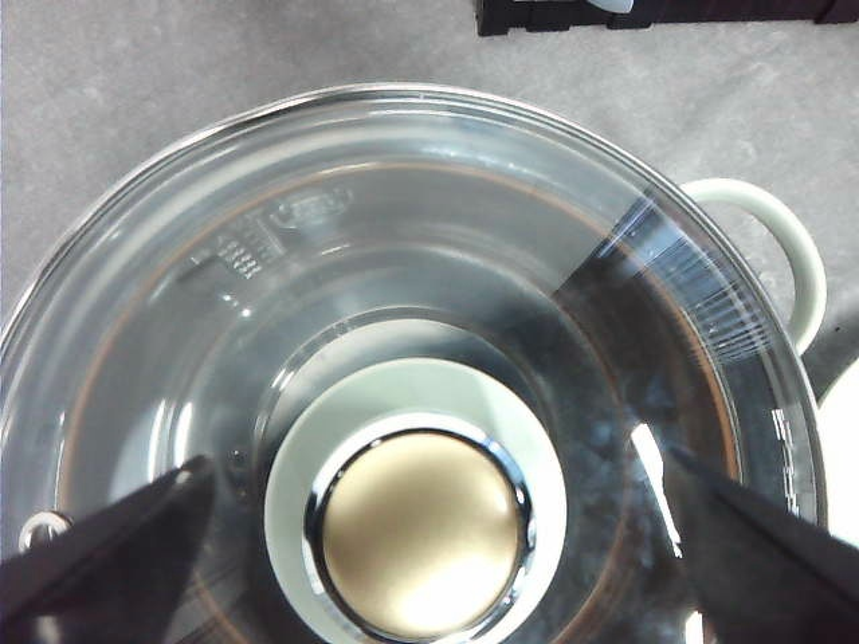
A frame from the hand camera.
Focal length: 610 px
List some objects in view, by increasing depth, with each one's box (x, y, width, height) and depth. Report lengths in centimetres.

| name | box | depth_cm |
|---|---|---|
| white round object | [321, 428, 204, 213] | 11.8 |
| white round object | [263, 358, 303, 286] | 13.5 |
| glass pot lid | [0, 85, 823, 558] | 26.2 |

